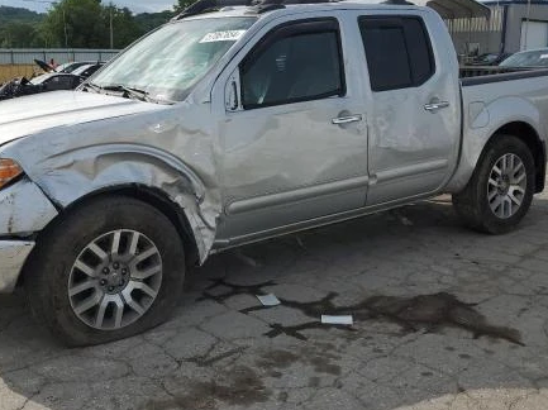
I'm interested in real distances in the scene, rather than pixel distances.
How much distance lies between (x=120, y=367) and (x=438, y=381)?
161 cm

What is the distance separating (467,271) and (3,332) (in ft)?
10.6

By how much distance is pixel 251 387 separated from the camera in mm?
3303

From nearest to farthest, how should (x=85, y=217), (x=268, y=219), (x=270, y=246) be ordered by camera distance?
(x=85, y=217) → (x=268, y=219) → (x=270, y=246)

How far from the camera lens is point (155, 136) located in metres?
3.74

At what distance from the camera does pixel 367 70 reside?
4.70 m

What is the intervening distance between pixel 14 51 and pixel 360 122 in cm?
4692

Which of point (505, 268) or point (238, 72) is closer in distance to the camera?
point (238, 72)

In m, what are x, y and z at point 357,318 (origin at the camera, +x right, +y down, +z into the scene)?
(0.51, 0.69, 4.14)

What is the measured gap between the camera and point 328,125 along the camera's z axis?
4450 mm

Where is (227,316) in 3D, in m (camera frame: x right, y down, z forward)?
(-0.29, 0.69, 4.16)

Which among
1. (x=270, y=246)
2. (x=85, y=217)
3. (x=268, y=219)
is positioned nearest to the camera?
(x=85, y=217)

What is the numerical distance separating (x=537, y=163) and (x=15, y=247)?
467 cm

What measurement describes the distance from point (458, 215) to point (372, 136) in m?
1.60

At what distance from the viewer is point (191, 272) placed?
4.91 metres

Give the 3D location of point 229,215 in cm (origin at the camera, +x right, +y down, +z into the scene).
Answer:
(-28, 7, 415)

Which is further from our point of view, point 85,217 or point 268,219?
point 268,219

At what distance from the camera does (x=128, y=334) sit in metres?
3.81

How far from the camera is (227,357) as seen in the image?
11.9 ft

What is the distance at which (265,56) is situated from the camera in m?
4.22

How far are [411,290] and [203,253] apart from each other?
1.51 meters

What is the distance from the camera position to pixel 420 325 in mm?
4053

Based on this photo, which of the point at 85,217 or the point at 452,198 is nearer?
the point at 85,217
